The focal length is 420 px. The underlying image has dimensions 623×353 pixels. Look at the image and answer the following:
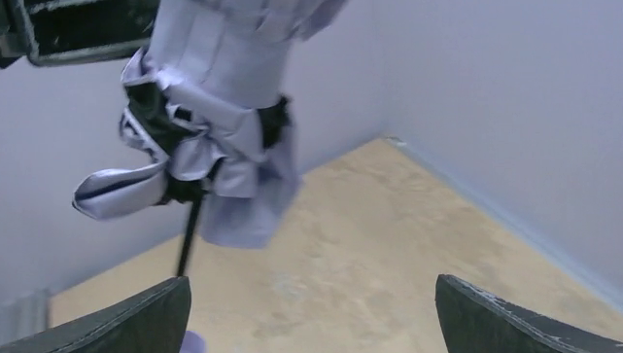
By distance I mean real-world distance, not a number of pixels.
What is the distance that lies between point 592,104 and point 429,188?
341 mm

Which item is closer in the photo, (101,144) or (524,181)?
(524,181)

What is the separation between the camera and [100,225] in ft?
2.48

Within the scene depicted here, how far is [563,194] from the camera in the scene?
0.56m

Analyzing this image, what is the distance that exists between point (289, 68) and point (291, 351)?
1.541 feet

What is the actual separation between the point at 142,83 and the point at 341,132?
741 millimetres

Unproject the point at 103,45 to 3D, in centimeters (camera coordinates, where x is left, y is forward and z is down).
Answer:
(9.3, 18.7, -5.8)

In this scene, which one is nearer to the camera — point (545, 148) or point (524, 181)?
point (545, 148)

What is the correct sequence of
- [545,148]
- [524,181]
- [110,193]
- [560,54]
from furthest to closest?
[524,181]
[545,148]
[560,54]
[110,193]

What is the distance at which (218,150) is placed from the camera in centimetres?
18.6

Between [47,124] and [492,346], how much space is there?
2.287ft

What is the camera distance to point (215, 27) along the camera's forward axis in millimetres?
157

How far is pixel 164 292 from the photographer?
118 millimetres

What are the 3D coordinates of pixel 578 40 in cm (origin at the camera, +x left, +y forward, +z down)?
(-29.2, 44.9, -14.9)

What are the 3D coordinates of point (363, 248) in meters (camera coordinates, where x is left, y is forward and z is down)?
(-0.087, 0.699, 0.118)

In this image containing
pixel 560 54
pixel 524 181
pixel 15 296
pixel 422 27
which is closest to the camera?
pixel 560 54

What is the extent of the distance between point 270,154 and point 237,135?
0.03 metres

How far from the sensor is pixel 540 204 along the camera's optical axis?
60.7 cm

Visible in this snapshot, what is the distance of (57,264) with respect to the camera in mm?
757

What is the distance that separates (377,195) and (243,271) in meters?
0.28

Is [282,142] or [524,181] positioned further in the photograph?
[524,181]

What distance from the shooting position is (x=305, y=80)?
78.9 cm

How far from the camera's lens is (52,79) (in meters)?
0.60
